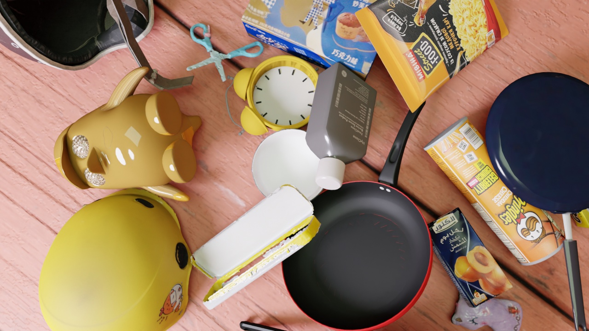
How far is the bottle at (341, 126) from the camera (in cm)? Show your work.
Opposite edges: (350, 70), (326, 190)
Real size parallel to the image plane: about 17.1 cm
Apparent size = sqrt((350 - 326)^2 + (190 - 70)^2) = 122 px
Focal length: about 420 px
Distance from the camera = focal length * real size / apparent size = 420 * 17.1 / 122 = 58.9 cm
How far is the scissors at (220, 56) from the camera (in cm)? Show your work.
Opposite edges: (190, 29), (262, 52)
Real size parallel to the image plane: about 11.8 cm
Apparent size = sqrt((262 - 190)^2 + (52 - 29)^2) = 76 px
Distance from the camera = focal length * real size / apparent size = 420 * 11.8 / 76 = 65.2 cm
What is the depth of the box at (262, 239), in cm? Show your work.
Opposite edges: (203, 303), (318, 221)
Real size parallel to the image plane: about 19.8 cm
Apparent size = sqrt((318 - 203)^2 + (303 - 221)^2) = 141 px
Distance from the camera = focal length * real size / apparent size = 420 * 19.8 / 141 = 59.0 cm
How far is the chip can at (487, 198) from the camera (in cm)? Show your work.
Opposite edges: (443, 130), (550, 257)
Real size parallel to the image plane: about 23.9 cm
Apparent size = sqrt((550 - 443)^2 + (257 - 130)^2) = 166 px
Distance from the camera = focal length * real size / apparent size = 420 * 23.9 / 166 = 60.5 cm
